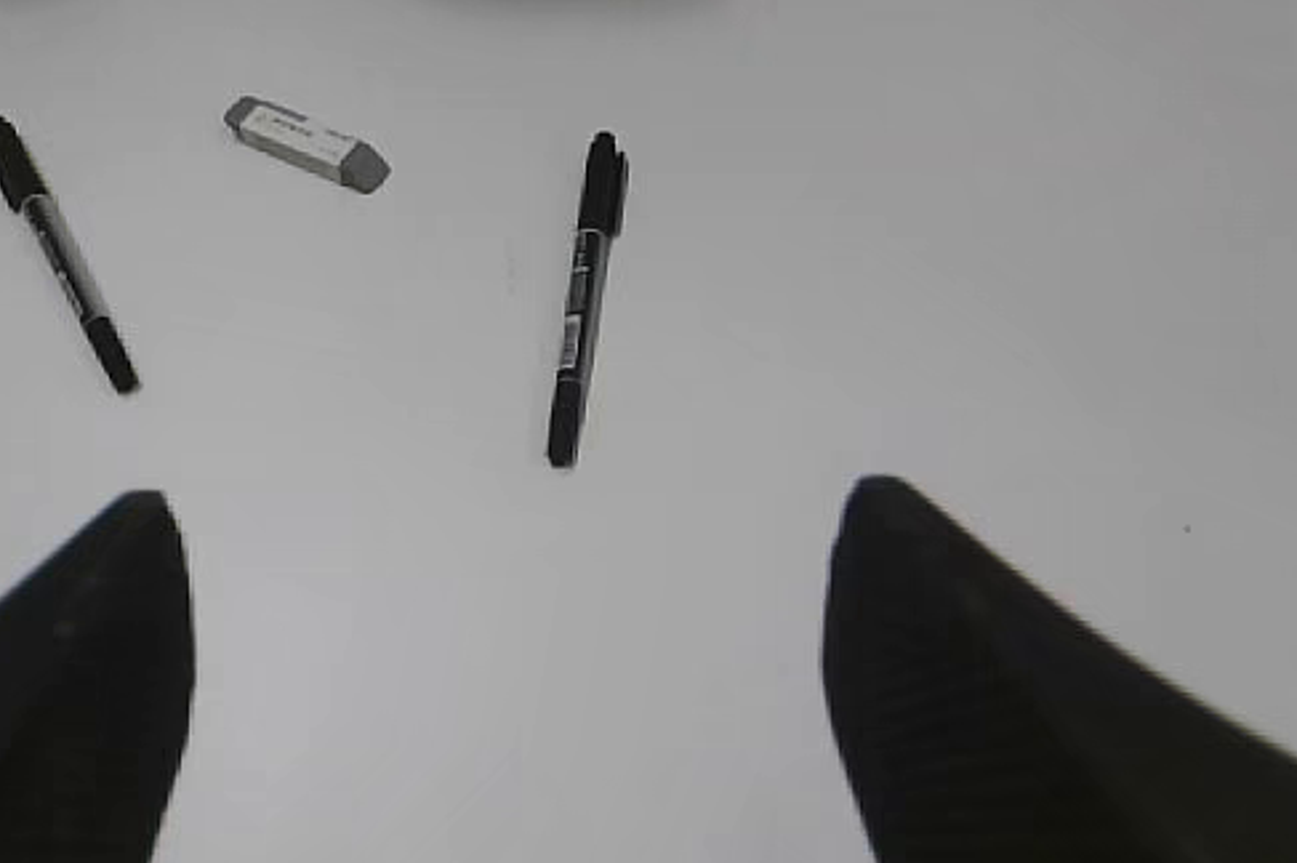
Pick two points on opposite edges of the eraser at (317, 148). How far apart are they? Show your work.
True size: about 6.6 cm
Opposite edges: (227, 110), (386, 178)
Apparent size = sqrt((386 - 227)^2 + (178 - 110)^2) = 173 px
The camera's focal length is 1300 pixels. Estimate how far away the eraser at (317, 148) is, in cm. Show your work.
Distance from the camera = focal length * true size / apparent size = 1300 * 6.6 / 173 = 49.6 cm
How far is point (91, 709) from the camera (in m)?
0.096
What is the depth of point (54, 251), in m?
0.447
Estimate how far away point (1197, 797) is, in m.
0.072
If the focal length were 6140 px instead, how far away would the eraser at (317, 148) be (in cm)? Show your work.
Distance from the camera = focal length * true size / apparent size = 6140 * 6.6 / 173 = 234.2 cm
